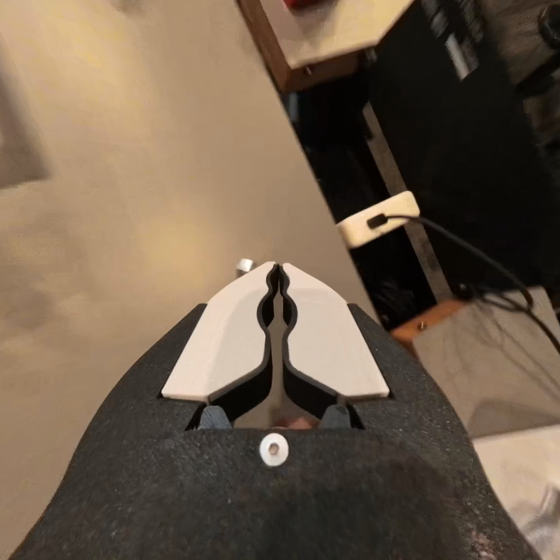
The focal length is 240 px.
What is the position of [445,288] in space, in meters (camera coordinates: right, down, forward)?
(0.172, 0.009, 0.247)

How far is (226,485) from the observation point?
45 millimetres

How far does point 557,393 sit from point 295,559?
35.7 centimetres

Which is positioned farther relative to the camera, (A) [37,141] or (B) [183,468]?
(A) [37,141]

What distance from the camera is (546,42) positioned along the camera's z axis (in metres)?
1.28

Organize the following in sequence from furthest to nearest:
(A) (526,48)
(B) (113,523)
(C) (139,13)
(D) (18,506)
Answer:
(A) (526,48)
(C) (139,13)
(D) (18,506)
(B) (113,523)

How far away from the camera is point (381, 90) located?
0.760ft

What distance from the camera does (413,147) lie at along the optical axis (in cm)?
22.8

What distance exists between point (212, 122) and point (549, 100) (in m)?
2.10

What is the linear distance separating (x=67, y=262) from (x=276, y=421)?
19.4 cm

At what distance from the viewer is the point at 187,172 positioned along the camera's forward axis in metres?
0.19

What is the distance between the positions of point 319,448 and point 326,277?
162 mm

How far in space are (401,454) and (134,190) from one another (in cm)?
21.4

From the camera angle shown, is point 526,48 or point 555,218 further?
point 526,48

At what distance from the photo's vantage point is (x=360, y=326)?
8.5cm

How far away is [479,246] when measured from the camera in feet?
0.69

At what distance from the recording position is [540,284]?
0.621 feet

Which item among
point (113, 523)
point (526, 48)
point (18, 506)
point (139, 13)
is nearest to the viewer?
point (113, 523)

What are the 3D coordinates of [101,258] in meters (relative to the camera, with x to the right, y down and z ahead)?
(-0.128, -0.015, 0.174)

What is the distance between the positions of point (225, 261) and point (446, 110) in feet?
0.73

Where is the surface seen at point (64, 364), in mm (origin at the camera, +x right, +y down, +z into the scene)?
(-148, 58, 166)

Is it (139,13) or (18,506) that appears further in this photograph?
(139,13)

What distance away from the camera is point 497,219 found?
19.5 cm
